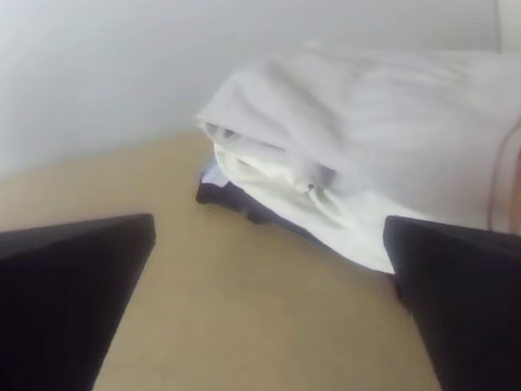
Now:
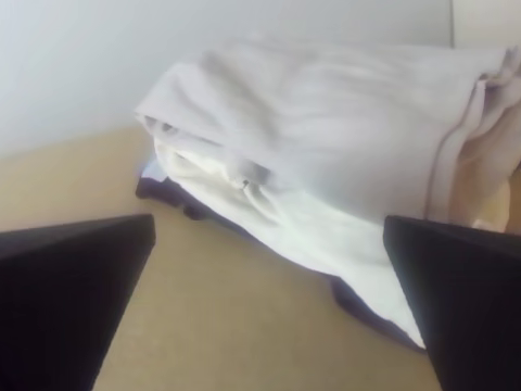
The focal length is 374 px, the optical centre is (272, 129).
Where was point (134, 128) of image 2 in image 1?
[195, 134]
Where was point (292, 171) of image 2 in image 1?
[360, 173]
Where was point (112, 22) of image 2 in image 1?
[164, 31]
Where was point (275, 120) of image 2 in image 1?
[340, 125]
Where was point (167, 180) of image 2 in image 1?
[229, 185]
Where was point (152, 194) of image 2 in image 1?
[213, 200]
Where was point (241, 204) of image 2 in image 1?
[306, 208]
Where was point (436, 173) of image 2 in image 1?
[499, 173]
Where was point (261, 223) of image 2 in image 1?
[326, 225]
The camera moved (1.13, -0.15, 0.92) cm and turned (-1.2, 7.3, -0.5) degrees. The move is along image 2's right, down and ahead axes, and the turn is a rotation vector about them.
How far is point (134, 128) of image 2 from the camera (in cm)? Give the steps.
In image 1: (195, 134)
Lens distortion: too large to triangulate
Depth: about 53.4 cm
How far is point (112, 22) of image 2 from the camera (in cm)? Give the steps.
In image 1: (164, 31)
Lens distortion: too large to triangulate
Depth: about 62.3 cm
